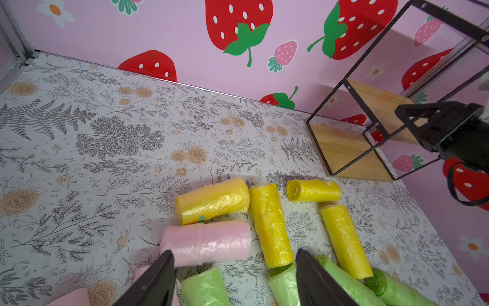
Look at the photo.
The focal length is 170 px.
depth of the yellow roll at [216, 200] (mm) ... 298
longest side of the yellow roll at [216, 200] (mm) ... 130
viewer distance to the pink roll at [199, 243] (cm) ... 25.3
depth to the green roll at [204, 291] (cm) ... 22.5
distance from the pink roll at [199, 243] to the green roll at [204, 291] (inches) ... 2.2
